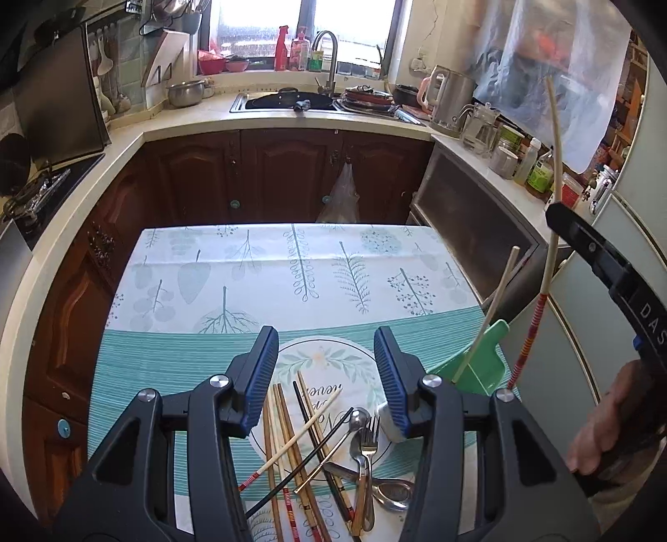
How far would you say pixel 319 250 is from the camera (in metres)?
0.47

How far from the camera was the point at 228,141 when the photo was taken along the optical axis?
73.2 centimetres

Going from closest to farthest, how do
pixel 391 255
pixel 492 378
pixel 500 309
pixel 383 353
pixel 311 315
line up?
pixel 383 353 < pixel 492 378 < pixel 311 315 < pixel 391 255 < pixel 500 309

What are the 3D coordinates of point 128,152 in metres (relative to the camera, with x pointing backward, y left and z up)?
(-0.520, 0.574, 0.317)

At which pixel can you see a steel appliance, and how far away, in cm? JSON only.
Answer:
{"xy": [471, 217], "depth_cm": 74.7}

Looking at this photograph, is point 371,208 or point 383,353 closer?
point 383,353

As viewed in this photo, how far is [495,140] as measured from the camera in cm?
76.6

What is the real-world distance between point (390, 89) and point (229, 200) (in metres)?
1.05

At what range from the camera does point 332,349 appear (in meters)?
0.34

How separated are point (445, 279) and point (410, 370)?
436mm

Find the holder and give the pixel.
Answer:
[480,367]

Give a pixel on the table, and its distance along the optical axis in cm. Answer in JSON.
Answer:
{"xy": [250, 271], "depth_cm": 41.7}

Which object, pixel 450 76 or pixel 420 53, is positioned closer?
pixel 450 76

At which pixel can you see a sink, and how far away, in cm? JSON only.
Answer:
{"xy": [284, 100], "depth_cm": 91.6}

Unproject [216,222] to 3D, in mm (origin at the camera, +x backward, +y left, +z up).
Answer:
(-949, 444, 158)

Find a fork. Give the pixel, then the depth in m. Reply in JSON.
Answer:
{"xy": [369, 434], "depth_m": 0.259}

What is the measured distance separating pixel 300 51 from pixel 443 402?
1.44 metres

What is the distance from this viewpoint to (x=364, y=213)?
1103 millimetres

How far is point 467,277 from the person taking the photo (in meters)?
0.78

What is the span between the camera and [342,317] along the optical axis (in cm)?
38.2

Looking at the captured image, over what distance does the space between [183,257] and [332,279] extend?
0.27 meters

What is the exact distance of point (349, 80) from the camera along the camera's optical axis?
110.0cm
